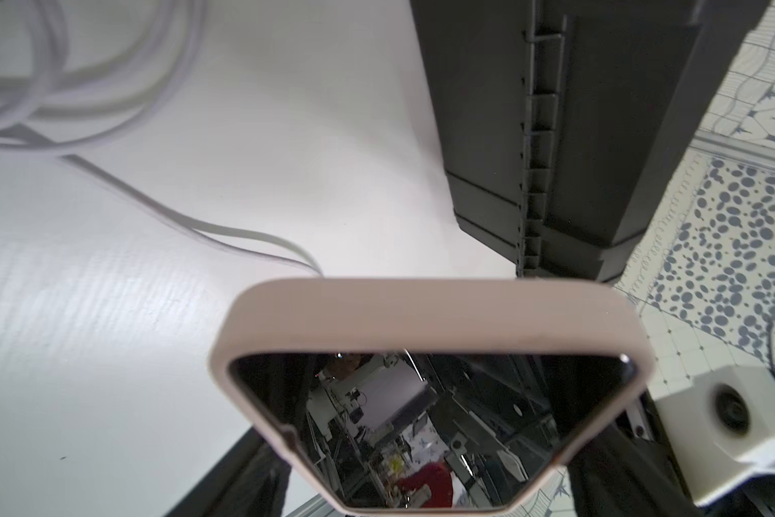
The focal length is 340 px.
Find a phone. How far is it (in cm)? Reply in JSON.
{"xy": [427, 393], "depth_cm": 7.7}
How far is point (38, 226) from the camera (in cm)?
12.6
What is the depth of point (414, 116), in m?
0.271
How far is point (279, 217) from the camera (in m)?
0.207
